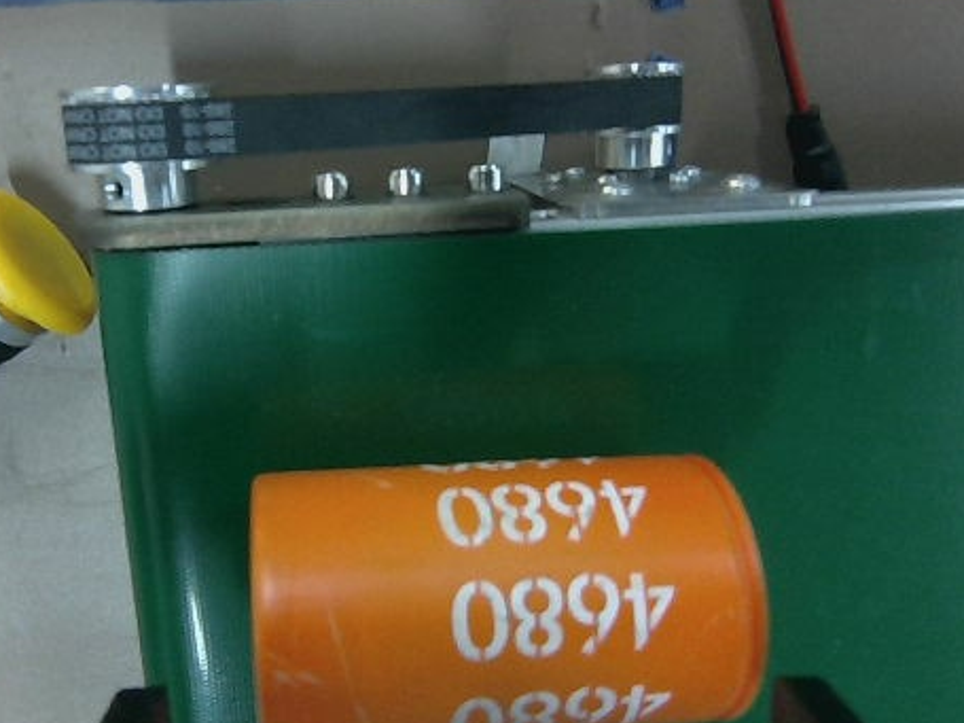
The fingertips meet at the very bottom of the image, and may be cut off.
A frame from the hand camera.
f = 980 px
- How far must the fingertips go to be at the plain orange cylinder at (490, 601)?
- 2.1 cm
